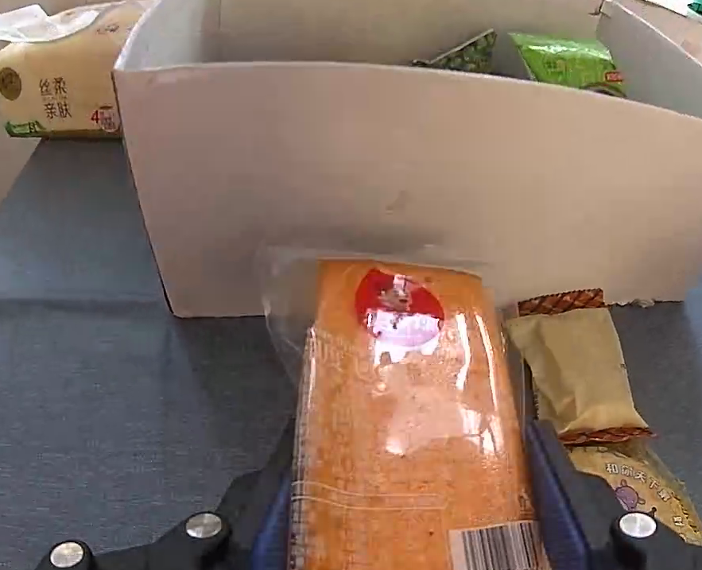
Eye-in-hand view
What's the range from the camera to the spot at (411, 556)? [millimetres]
83 millimetres
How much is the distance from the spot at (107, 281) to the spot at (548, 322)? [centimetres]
21.7 centimetres
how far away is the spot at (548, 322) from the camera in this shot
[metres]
0.213 metres
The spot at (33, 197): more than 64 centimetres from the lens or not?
No
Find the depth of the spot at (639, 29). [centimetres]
26.2 centimetres
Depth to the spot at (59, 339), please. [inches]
8.0 inches
